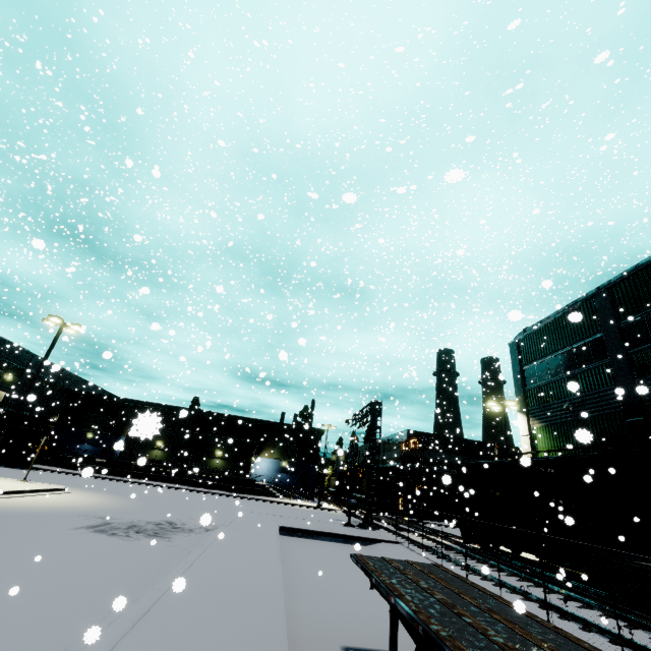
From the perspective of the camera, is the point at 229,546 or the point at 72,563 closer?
the point at 72,563

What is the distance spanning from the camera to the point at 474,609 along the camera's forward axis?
4629 millimetres

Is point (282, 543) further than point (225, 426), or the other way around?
point (225, 426)

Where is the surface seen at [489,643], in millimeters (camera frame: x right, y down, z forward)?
(1797, 3477, 3561)

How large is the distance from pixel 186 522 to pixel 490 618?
17052mm

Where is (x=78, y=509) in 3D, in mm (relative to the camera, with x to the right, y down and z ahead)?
(-12374, 9210, 16328)

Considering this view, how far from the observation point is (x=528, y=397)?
24172mm

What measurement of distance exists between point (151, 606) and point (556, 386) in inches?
964

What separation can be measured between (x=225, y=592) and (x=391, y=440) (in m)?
48.4

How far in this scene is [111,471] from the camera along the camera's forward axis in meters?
38.6

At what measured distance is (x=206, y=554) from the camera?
33.4 ft

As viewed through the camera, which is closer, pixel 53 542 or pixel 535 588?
pixel 53 542

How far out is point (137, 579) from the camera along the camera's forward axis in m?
8.10

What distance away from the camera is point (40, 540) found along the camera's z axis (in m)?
10.1

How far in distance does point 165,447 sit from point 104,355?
143 feet

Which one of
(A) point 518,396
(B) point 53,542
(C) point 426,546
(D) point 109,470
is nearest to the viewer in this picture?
(B) point 53,542

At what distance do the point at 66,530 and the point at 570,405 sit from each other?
26.2 meters

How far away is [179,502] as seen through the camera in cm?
2478

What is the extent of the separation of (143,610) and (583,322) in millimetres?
25089

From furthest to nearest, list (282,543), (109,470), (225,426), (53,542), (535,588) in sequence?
1. (225,426)
2. (109,470)
3. (282,543)
4. (535,588)
5. (53,542)

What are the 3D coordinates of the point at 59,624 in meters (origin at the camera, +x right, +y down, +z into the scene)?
(-4.53, 5.08, 5.54)

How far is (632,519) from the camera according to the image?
1172 centimetres

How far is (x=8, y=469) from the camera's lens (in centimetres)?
3170
